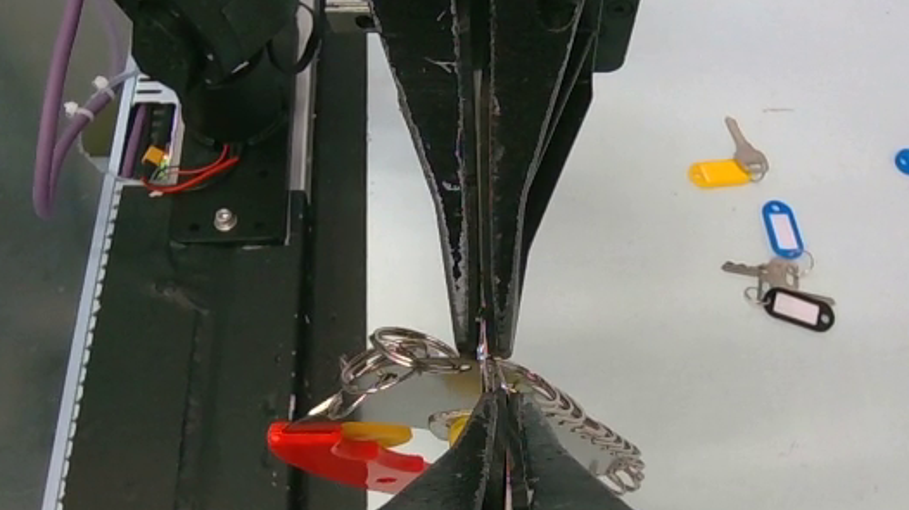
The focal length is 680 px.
Q: To measure how far the yellow key at pixel <707, 173> is from the gripper, holding the tape's zero end at the yellow key at pixel <707, 173>, which way would the tape run as seen from the camera, left or right?
A: Left.
Q: To tap the silver key at pixel <750, 159> on the edge farthest from the gripper, which edge should the gripper aim for, left or right as seen by the camera?
A: Right.
